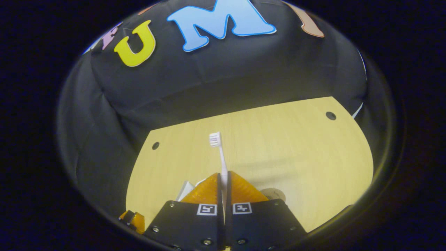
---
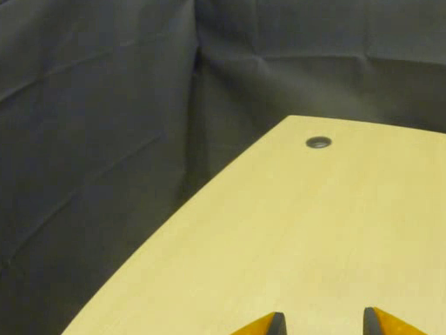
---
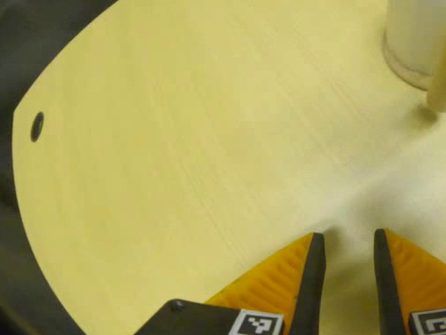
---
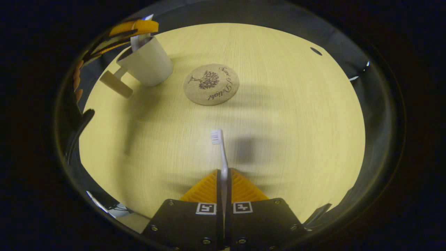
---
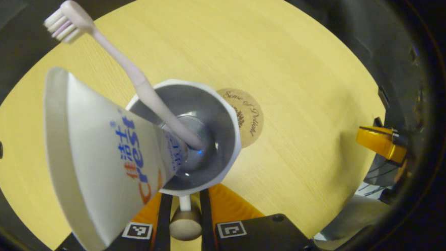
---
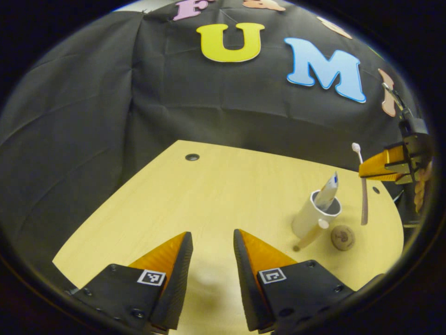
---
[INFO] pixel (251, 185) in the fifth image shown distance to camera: 26.0 cm.
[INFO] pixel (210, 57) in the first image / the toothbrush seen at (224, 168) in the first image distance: 39.5 cm.
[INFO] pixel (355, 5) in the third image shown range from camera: 18.2 cm.
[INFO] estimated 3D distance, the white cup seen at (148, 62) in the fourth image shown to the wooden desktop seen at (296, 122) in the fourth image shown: 25.6 cm.
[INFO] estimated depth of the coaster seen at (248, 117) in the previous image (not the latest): 28.2 cm.
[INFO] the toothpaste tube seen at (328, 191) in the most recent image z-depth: 23.0 cm.
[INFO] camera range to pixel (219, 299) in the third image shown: 9.8 cm.
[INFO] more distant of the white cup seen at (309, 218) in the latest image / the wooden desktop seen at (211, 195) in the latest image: The wooden desktop.
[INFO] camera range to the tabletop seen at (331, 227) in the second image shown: 39.8 cm.
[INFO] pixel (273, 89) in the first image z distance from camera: 41.4 cm.
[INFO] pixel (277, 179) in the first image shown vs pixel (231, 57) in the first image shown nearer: Pixel (277, 179) in the first image shown.
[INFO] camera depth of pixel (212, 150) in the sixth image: 72.5 cm.
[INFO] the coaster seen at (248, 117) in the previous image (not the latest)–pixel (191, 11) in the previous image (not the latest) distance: 36.1 cm.
